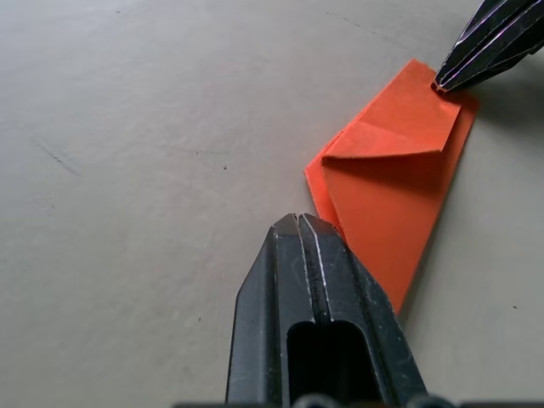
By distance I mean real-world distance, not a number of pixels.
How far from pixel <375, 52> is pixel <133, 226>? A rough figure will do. About 15 cm
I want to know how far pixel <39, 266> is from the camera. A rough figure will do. About 8 cm
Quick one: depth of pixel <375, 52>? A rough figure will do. About 17 cm
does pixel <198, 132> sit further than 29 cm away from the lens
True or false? False
